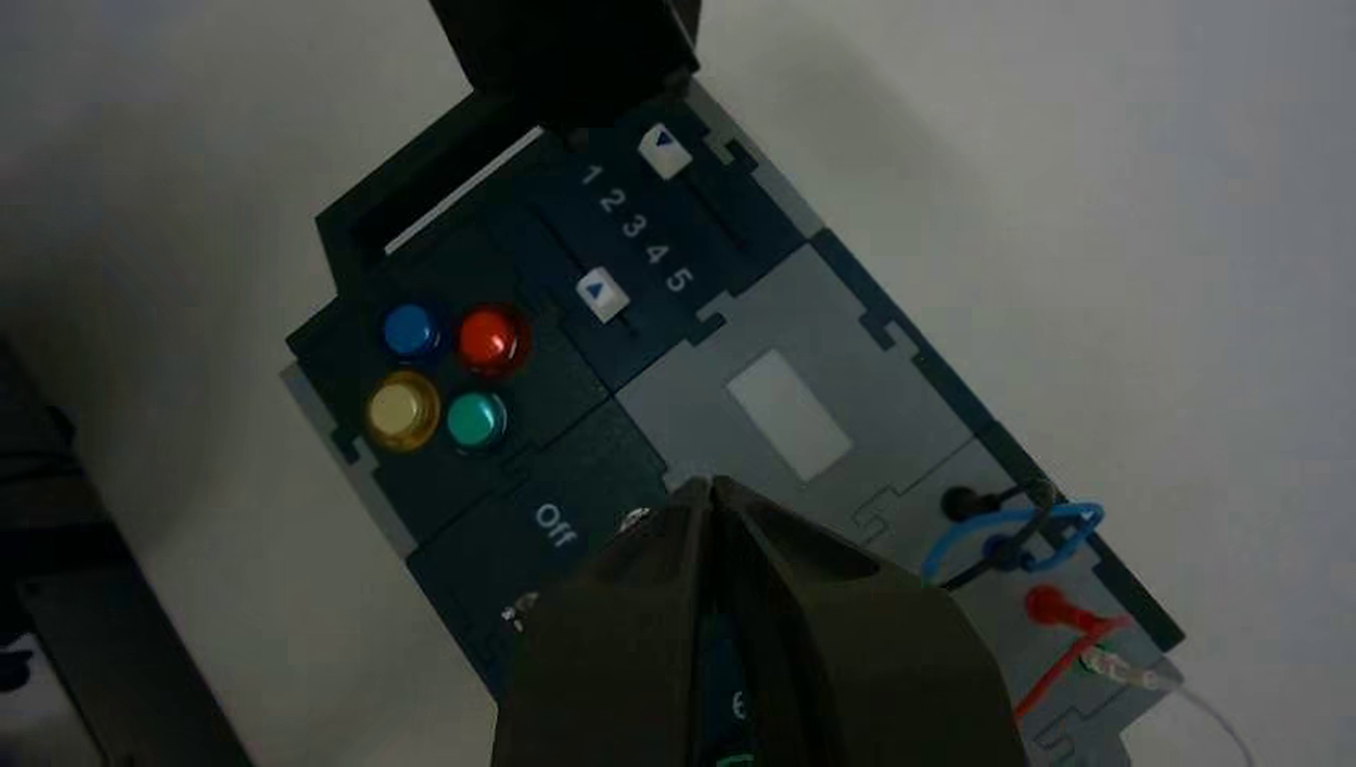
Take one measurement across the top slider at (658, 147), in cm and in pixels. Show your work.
Real size ≈ 2.1 cm
Endpoints: (646, 134), (680, 171)
Apparent size = √((680 − 646)² + (171 − 134)²) = 50 px
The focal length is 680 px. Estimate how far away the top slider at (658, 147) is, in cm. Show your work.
Depth = focal length × real size ÷ apparent size = 680 × 2.1 ÷ 50 = 28.6 cm
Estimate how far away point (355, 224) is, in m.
0.297
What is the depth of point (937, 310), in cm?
34.6
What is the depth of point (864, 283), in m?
0.268
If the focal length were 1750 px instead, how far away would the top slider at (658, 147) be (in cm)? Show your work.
Depth = focal length × real size ÷ apparent size = 1750 × 2.1 ÷ 50 = 73.5 cm
